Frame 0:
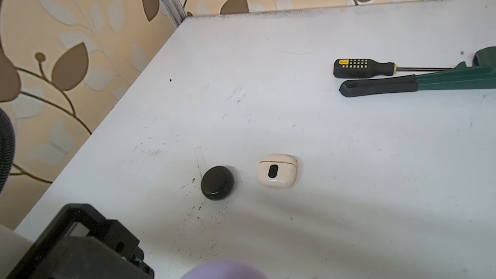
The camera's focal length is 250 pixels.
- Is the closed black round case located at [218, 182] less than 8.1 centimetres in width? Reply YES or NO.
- YES
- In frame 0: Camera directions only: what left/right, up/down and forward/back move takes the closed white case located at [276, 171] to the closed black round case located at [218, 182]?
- left by 8.2 centimetres, down by 1.6 centimetres, forward by 2.2 centimetres
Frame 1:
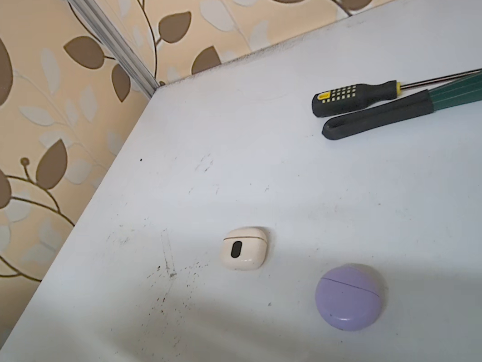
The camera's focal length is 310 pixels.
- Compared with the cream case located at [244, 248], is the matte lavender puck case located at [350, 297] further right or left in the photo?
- right
